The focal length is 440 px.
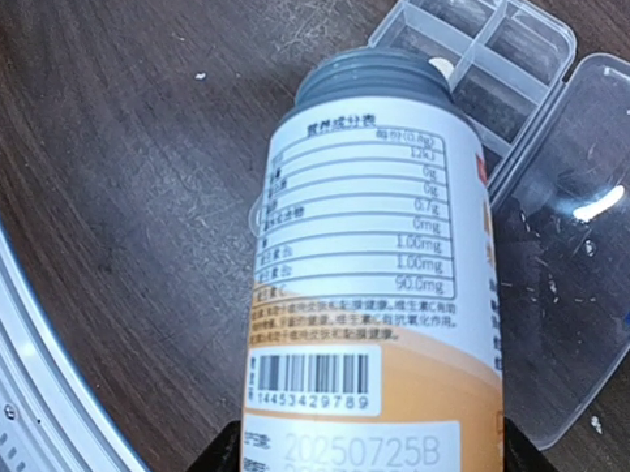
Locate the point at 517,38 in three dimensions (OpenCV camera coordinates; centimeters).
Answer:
(7.2, -7.1, 13.7)

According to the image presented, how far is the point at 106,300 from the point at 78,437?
0.291 feet

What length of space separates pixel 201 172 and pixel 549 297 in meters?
0.148

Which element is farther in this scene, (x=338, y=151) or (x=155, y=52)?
(x=155, y=52)

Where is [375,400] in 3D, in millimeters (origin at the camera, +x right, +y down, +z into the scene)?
(9, 25, 63)

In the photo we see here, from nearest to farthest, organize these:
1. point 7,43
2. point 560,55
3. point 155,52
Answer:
point 560,55 < point 155,52 < point 7,43

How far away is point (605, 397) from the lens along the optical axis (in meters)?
0.139

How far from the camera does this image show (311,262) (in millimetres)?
74

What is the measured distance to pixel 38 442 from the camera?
0.221 meters

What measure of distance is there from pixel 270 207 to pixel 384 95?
3.1cm

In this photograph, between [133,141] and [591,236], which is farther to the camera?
[133,141]

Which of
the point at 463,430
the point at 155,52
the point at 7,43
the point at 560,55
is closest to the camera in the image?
the point at 463,430

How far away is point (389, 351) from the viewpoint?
6.6 cm

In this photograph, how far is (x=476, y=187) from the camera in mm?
83

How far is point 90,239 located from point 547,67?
0.216 meters

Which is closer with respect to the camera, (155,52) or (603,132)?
(603,132)

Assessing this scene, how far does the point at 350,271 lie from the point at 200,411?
0.150 metres

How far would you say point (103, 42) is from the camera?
0.202 m

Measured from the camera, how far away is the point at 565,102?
0.131 meters

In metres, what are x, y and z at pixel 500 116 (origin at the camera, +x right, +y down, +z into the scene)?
(0.063, -0.041, 0.138)

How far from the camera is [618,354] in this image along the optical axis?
13.6 cm

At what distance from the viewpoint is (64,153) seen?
20.9 centimetres

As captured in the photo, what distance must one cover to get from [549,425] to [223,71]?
200 mm
